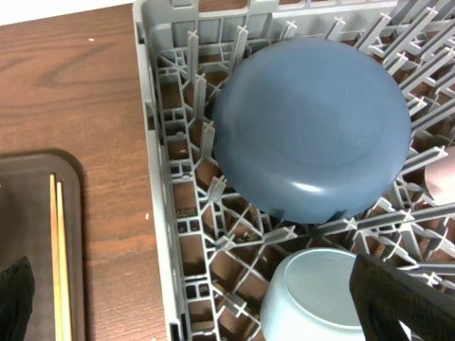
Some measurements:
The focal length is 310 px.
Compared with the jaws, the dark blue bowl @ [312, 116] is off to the right.
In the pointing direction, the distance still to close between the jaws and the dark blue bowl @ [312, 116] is 204 mm.
